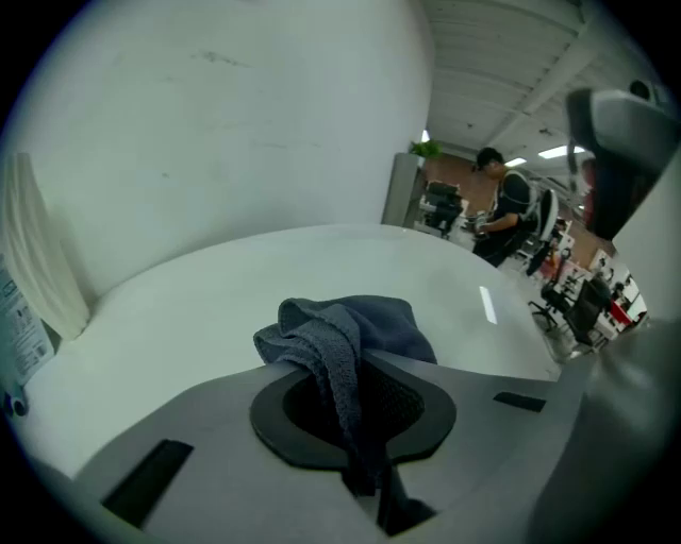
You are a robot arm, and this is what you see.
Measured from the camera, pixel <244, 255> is 22 cm away.
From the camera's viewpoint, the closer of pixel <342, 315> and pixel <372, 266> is pixel <342, 315>.
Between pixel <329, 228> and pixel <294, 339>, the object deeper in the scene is pixel <329, 228>.
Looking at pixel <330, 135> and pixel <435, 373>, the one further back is pixel <330, 135>.
